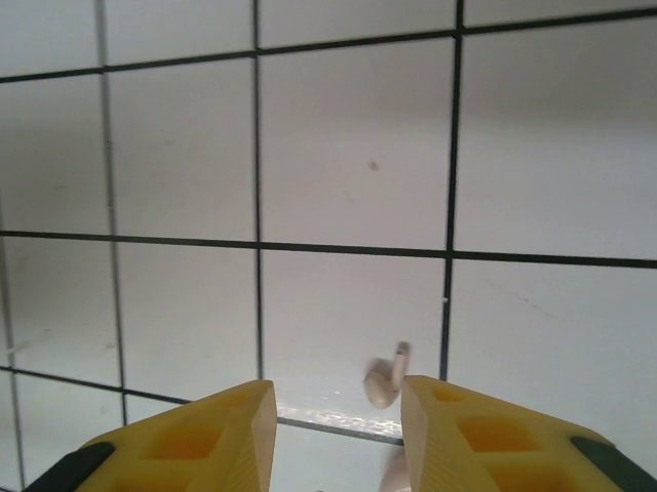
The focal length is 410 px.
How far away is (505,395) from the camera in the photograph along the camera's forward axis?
0.192 metres

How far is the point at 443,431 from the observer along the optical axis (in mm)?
65

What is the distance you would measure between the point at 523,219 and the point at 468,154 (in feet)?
0.125

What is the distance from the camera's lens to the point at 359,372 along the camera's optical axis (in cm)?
21.3

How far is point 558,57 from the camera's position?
169mm

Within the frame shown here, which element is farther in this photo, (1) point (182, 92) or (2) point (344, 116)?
(1) point (182, 92)

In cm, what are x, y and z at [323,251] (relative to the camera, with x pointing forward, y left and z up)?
(21.0, 0.2, -0.1)

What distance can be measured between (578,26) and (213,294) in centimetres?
21.7

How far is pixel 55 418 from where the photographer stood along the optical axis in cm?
28.5

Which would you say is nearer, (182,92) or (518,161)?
(518,161)

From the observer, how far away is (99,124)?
0.243m

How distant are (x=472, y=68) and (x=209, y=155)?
140 millimetres

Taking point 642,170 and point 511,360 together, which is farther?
point 511,360

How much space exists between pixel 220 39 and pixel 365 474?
0.806ft

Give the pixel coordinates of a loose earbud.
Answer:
(386, 382)

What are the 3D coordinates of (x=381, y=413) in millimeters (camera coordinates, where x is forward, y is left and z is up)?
(212, -28, -86)

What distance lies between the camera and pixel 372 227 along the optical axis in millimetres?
201

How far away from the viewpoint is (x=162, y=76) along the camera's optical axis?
226mm
